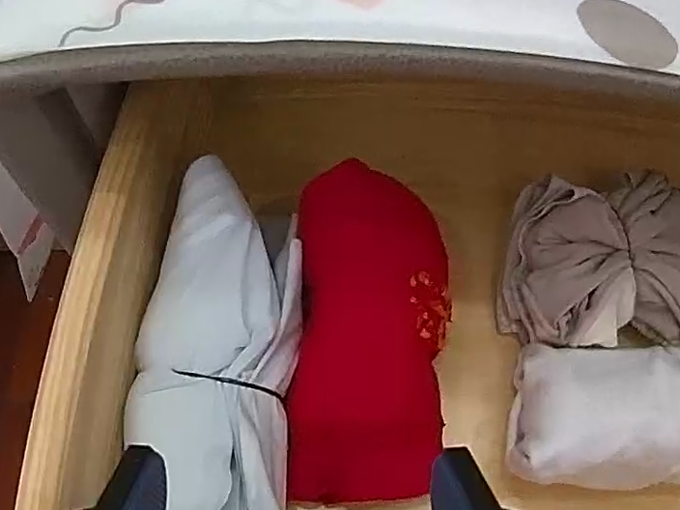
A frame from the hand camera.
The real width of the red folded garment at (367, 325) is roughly 5.3 cm.
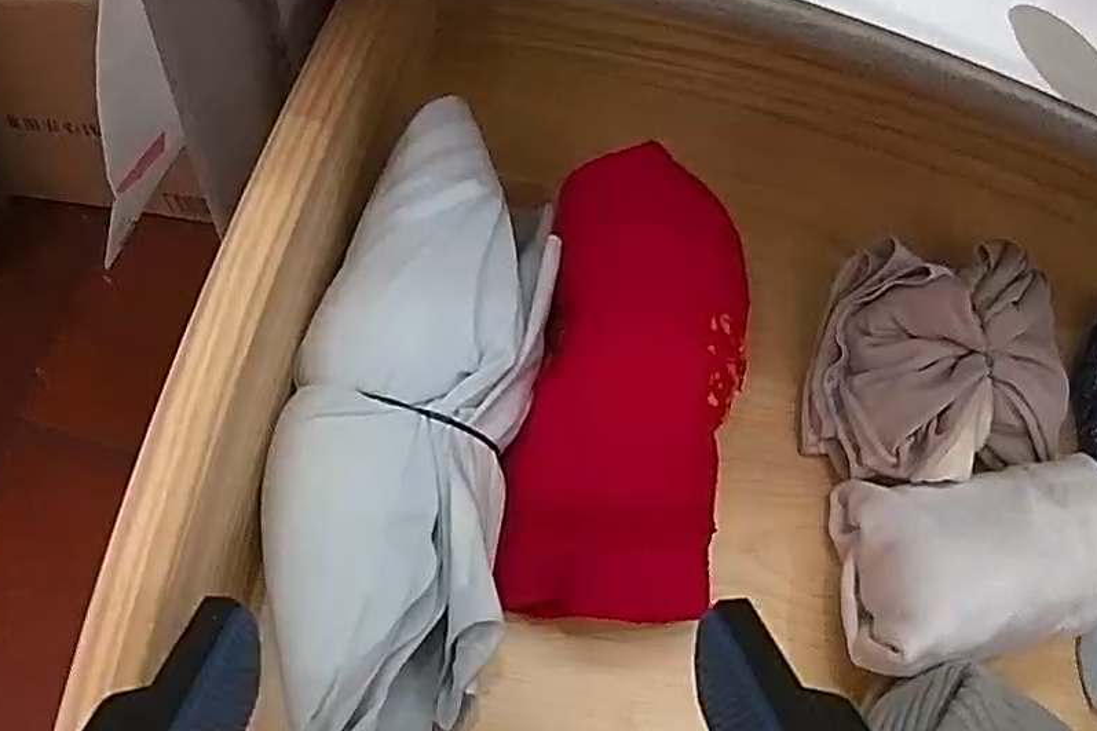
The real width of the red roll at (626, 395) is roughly 5.2 cm.
